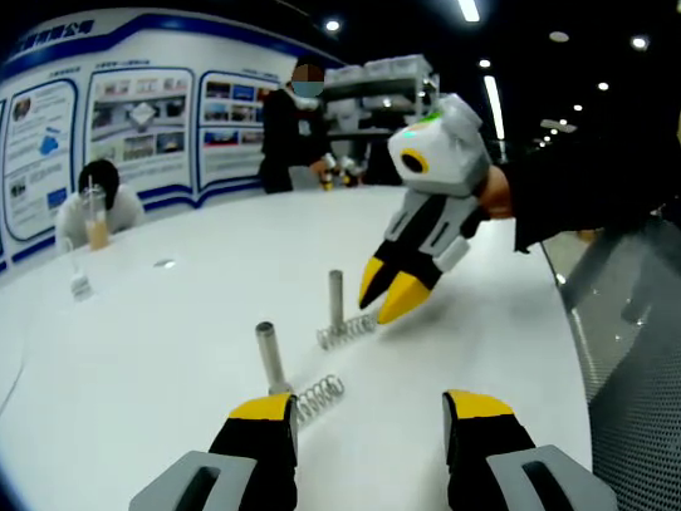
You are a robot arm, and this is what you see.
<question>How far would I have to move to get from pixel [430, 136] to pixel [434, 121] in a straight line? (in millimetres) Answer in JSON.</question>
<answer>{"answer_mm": 20}</answer>
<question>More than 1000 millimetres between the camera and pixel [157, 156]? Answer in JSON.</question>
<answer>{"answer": true}</answer>
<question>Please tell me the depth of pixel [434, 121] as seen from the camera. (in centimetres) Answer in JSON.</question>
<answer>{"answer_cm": 19.3}</answer>
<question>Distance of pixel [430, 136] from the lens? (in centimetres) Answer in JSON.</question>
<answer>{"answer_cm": 18.7}</answer>
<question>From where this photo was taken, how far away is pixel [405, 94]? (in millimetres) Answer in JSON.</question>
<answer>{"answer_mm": 2609}</answer>
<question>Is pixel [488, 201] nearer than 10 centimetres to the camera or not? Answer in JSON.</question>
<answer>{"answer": false}</answer>
